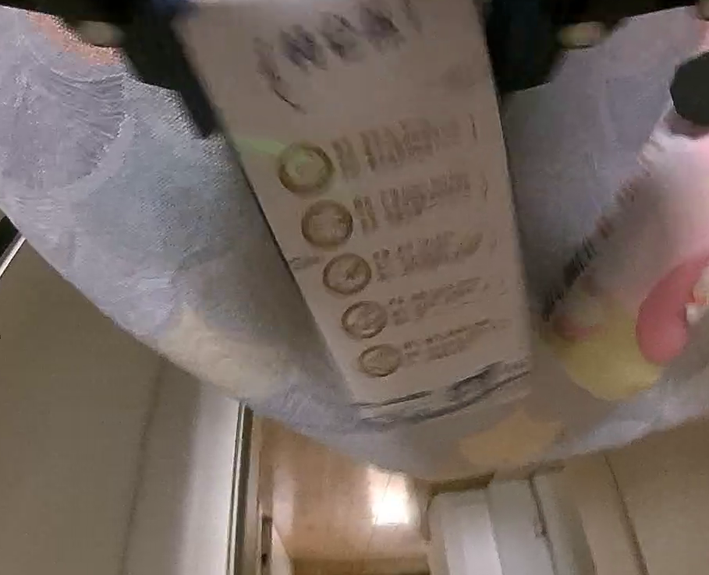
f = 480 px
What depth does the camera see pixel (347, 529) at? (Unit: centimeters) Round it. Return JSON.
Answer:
{"value_cm": 234}
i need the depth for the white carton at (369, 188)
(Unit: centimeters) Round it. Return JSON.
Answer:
{"value_cm": 10}
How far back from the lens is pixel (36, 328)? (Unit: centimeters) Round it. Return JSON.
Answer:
{"value_cm": 46}
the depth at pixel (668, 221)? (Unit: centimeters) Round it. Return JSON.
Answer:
{"value_cm": 11}
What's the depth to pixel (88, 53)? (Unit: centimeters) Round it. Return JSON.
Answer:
{"value_cm": 11}
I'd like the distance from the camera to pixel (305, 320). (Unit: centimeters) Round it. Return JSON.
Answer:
{"value_cm": 17}
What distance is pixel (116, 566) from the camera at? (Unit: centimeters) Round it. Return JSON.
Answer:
{"value_cm": 63}
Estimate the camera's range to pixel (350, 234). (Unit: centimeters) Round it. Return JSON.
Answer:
{"value_cm": 11}
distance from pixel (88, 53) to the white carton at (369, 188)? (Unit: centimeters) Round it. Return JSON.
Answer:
{"value_cm": 9}
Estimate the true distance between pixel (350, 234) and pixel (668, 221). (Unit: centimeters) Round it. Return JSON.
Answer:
{"value_cm": 9}
